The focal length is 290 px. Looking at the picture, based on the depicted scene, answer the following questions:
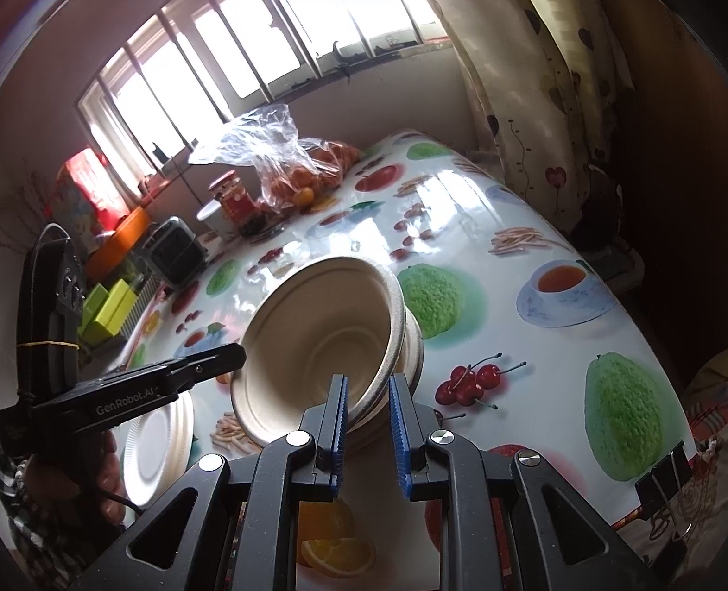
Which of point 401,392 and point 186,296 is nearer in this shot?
point 401,392

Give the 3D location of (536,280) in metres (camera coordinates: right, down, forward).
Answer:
(0.147, -0.014, 0.212)

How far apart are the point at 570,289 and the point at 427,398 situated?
148 mm

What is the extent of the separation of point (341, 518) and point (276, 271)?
1.091 feet

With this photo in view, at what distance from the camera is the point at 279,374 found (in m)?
0.195

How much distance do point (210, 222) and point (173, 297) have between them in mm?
186

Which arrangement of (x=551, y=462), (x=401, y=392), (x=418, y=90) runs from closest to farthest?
(x=401, y=392) → (x=551, y=462) → (x=418, y=90)

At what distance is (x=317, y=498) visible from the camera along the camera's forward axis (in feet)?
0.208

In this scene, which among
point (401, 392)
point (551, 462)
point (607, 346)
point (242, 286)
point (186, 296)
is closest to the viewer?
point (401, 392)

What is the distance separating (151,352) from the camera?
0.423 metres

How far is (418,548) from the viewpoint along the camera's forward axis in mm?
122

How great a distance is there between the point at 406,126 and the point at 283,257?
50.1cm

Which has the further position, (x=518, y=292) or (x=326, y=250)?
(x=326, y=250)

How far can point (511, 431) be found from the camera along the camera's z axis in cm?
15.1

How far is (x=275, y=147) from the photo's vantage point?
51.8 cm

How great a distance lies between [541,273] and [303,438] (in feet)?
0.749

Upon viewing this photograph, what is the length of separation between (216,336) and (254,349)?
0.682 feet

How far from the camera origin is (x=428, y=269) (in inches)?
11.06

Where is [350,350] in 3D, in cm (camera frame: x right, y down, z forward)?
(-0.9, 3.8, 19.6)

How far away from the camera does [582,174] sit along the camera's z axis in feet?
1.354

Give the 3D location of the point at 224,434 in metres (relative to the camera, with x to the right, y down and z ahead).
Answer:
(-0.141, 0.139, 0.240)

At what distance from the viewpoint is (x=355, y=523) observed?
0.484 feet

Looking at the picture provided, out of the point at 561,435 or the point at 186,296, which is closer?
the point at 561,435
